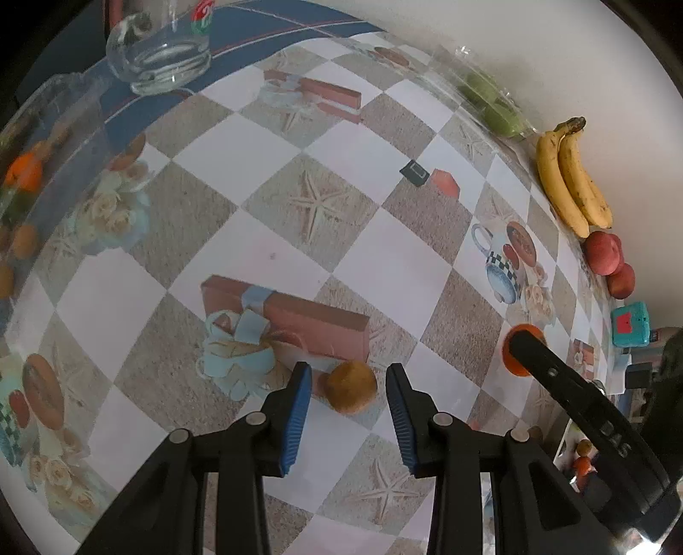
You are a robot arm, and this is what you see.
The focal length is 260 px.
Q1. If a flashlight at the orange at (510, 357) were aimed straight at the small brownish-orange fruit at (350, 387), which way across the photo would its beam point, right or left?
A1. Left

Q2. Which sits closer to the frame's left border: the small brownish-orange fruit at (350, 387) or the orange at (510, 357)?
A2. The small brownish-orange fruit

